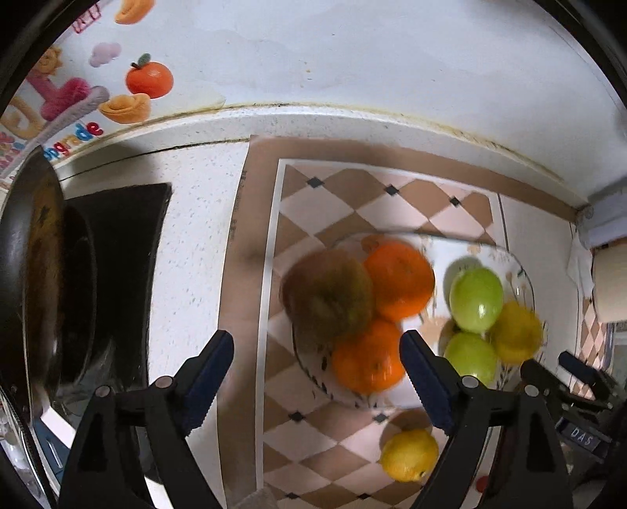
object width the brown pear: 2.2 in
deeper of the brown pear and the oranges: the oranges
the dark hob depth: 8.6 in
